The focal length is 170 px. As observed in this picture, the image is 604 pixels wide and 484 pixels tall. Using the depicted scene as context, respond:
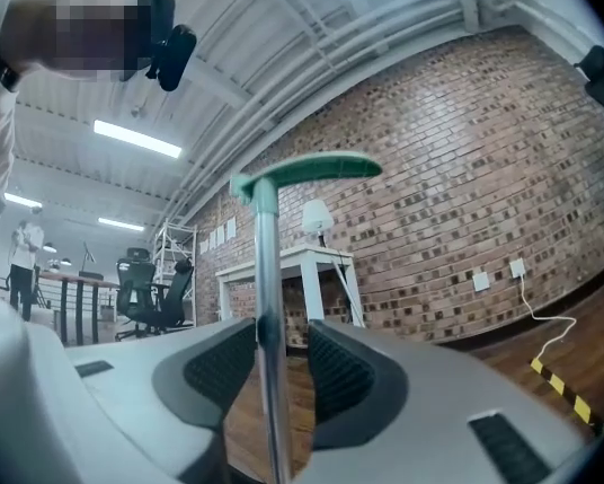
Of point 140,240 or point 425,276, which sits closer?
point 425,276

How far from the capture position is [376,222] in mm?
1081

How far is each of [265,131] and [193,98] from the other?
104.6cm

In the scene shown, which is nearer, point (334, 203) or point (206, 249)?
point (334, 203)

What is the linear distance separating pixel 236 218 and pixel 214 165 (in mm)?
986

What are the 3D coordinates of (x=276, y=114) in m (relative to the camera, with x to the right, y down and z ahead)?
(-0.289, -1.574, 1.753)

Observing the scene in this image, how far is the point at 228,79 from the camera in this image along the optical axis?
1.310m

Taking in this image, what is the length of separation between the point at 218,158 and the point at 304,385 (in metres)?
2.605

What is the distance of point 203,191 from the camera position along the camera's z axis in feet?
9.548

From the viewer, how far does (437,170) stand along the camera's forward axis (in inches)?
34.41

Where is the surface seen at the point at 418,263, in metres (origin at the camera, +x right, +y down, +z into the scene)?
(0.687, 0.131, 0.903)

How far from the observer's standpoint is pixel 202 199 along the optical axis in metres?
2.887

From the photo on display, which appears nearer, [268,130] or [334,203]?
[334,203]

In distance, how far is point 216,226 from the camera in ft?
7.641

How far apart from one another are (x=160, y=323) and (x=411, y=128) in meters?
2.709

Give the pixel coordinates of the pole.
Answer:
(267, 282)

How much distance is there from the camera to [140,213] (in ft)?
11.015

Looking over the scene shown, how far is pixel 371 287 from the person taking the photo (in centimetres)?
104.5

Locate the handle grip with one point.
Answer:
(313, 174)
